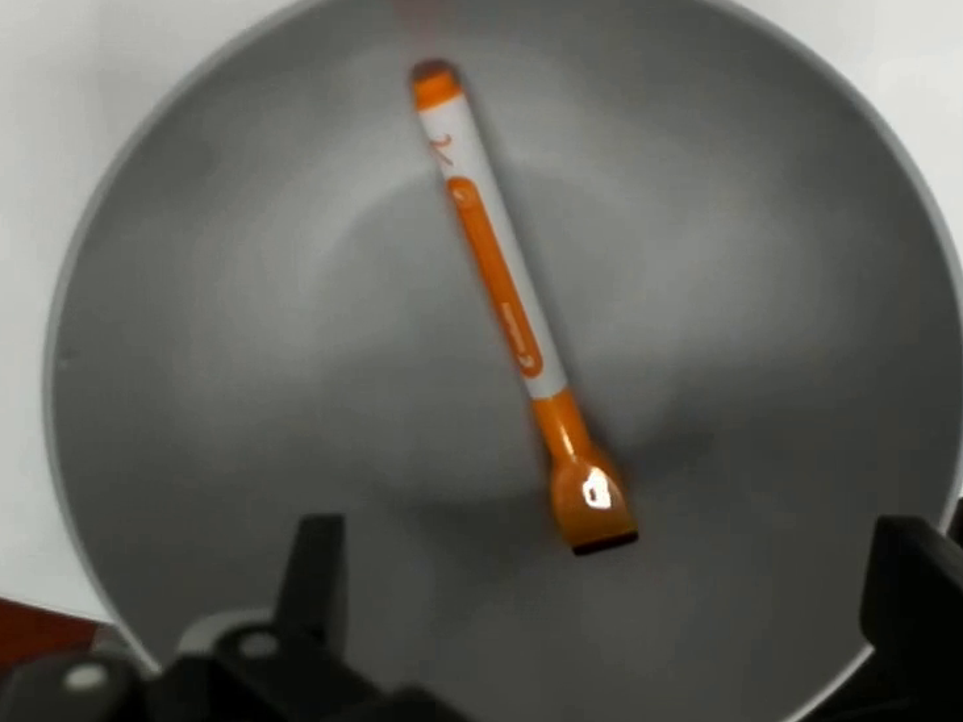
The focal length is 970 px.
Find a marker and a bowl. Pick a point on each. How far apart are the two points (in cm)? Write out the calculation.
Marker: pixel (500, 268), depth ≈ 20.6 cm
Bowl: pixel (204, 296), depth ≈ 20.1 cm
Gap across the image ≈ 6.2 cm
Depth gap = 20.6 − 20.1 = 0.5 cm
Distance = √(gap across the image² + depth gap²) = √(6.2² + 0.5²) = 6.2 cm
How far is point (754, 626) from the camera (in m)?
0.20
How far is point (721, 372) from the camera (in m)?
0.22
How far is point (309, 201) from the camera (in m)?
0.21
